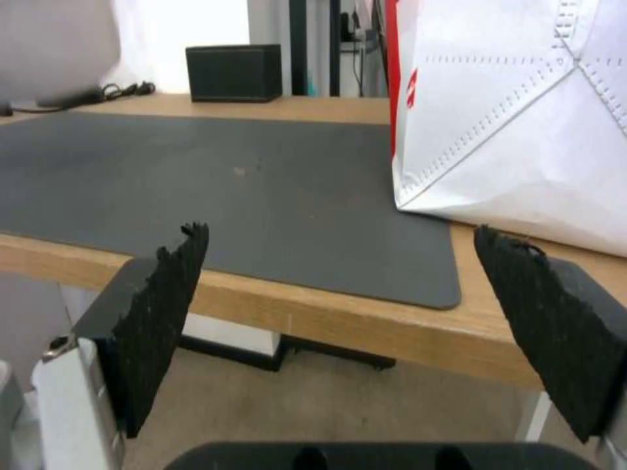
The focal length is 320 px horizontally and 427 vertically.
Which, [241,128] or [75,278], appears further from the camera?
[241,128]

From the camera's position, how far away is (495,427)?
1.036 m

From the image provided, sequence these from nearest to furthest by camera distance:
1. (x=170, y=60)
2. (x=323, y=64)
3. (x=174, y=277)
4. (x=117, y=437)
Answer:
(x=117, y=437), (x=174, y=277), (x=170, y=60), (x=323, y=64)

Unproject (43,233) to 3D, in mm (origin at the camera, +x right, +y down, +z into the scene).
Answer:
(-248, -1, 283)

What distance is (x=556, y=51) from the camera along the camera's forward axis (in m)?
0.196

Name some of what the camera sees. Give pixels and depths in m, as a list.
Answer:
- mat [262,176]: 0.367 m

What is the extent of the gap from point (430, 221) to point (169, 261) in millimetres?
215

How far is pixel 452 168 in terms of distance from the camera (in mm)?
241

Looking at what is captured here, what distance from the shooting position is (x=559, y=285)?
8.4cm

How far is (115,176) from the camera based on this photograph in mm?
388

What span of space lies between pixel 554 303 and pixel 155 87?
1.074 metres

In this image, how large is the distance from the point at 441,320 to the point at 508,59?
0.458ft

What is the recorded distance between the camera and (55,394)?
0.061 m

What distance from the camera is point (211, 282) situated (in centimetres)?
21.6

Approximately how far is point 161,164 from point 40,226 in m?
0.146

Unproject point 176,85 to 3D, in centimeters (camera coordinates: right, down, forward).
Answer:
(-41.5, -32.9, 92.7)

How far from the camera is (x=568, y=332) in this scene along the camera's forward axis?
3.21 inches

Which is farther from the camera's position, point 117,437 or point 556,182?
point 556,182
